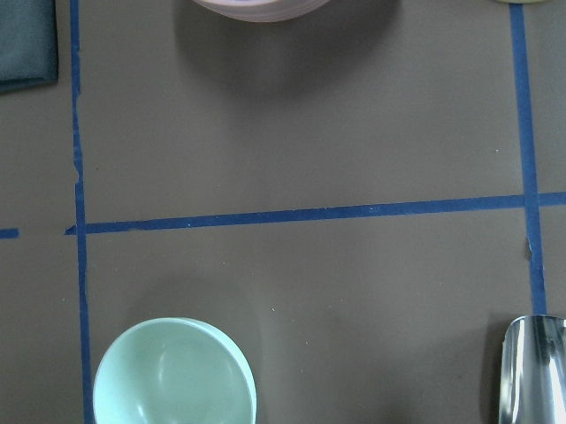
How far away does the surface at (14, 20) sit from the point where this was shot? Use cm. Close to 39.9 centimeters.
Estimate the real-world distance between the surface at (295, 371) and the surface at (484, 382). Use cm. Approximately 15.2 centimeters.
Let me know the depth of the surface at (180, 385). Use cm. Its depth is about 36.3 centimeters.
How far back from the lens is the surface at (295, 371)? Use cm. About 35.4 centimeters from the camera.
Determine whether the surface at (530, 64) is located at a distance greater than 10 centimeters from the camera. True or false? true
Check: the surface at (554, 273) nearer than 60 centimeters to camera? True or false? true
